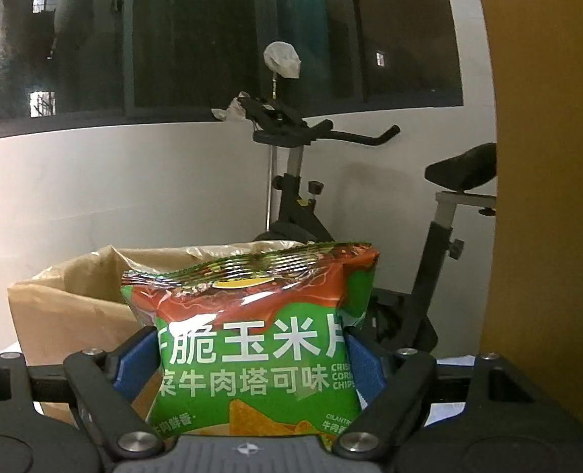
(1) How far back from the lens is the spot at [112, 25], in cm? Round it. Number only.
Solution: 123
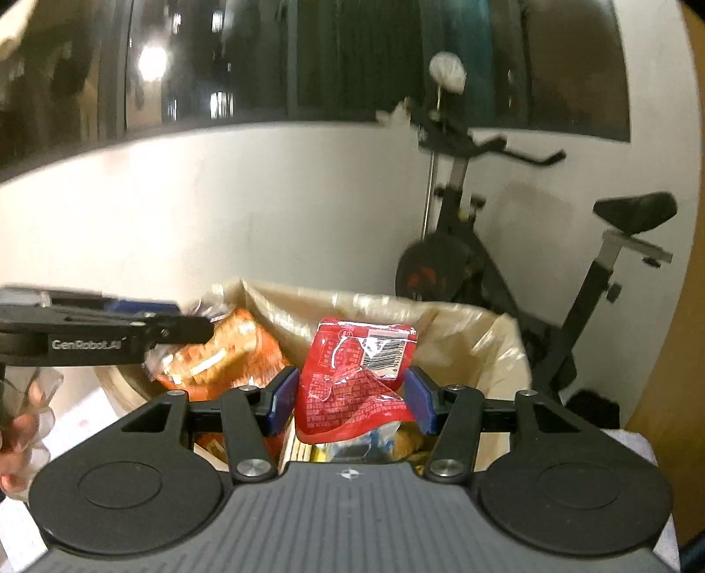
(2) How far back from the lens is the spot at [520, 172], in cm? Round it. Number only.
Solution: 105
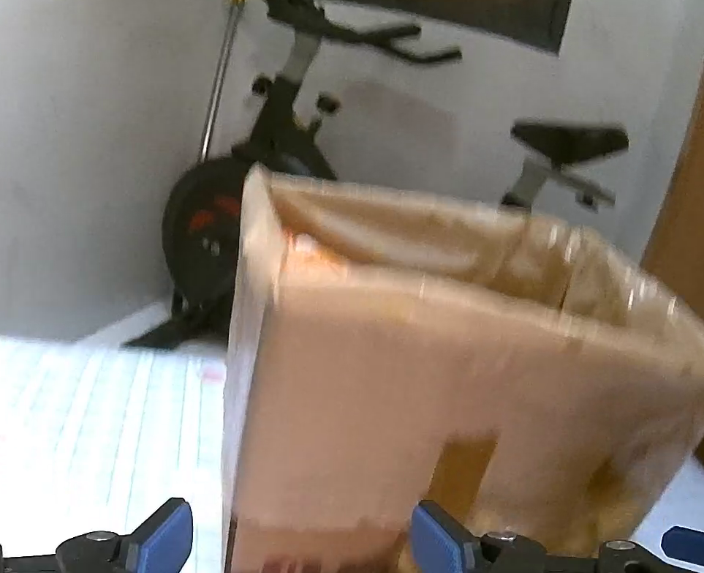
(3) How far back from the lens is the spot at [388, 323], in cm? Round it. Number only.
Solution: 22
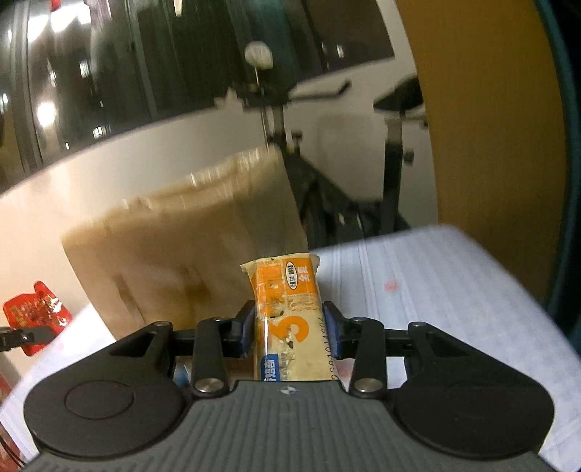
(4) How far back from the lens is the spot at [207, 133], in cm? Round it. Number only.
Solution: 138
